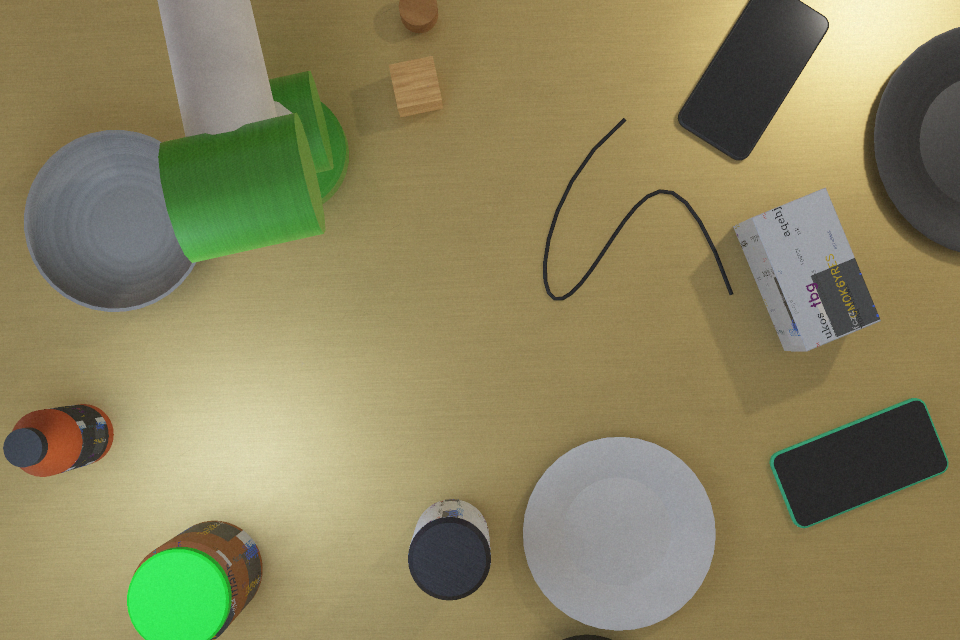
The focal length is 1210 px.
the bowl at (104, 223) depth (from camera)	107.8 cm
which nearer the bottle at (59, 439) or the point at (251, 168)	the point at (251, 168)
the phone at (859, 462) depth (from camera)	107.4 cm
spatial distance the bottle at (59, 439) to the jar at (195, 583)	15.9 cm
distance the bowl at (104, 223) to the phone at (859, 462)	70.4 cm
